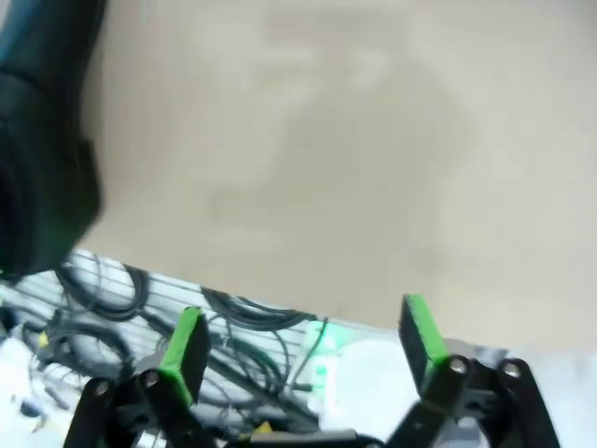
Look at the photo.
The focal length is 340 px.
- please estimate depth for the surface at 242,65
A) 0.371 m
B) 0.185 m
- B
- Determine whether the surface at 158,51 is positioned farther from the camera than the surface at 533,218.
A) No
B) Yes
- A
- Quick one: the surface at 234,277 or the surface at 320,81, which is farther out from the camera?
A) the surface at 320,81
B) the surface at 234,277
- B
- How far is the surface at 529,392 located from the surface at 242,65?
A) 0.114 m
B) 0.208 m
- B
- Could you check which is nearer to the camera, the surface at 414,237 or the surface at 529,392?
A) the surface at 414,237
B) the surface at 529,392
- B
